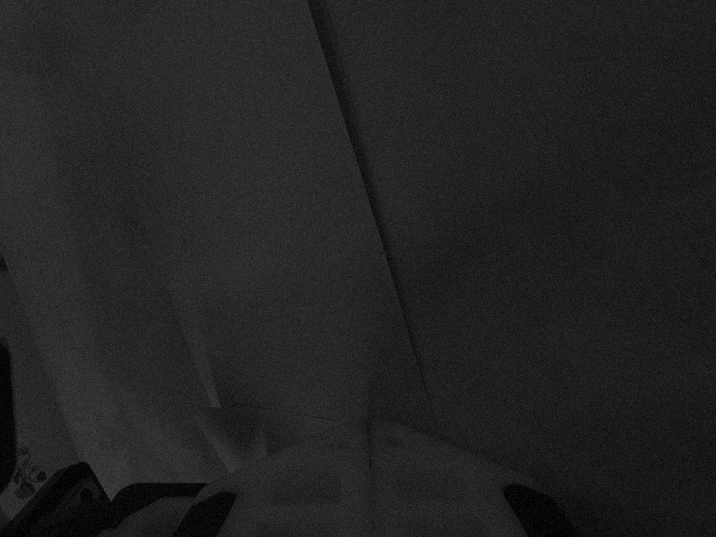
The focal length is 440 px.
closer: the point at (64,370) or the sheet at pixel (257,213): the sheet at pixel (257,213)
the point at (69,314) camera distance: 312 mm
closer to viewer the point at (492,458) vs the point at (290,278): the point at (492,458)
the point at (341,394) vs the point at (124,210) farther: the point at (124,210)
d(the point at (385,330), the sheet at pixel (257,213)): 42 mm
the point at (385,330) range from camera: 83 mm
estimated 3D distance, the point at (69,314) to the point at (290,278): 289 mm
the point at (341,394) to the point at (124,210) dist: 122 mm
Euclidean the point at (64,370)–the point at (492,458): 468 mm
